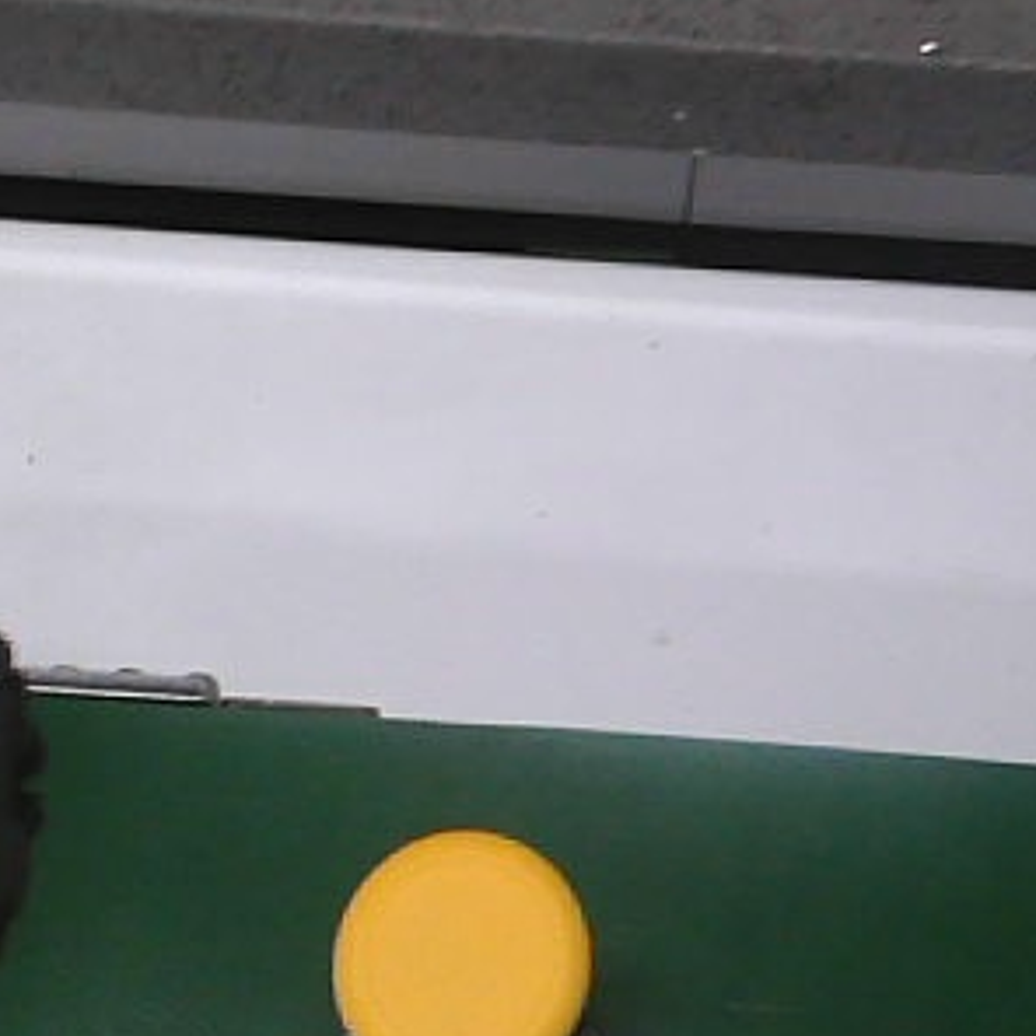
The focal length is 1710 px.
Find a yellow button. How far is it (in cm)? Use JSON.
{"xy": [463, 943], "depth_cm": 26.6}
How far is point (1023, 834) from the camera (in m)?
0.34
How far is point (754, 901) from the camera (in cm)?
33.1
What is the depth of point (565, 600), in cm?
43.6
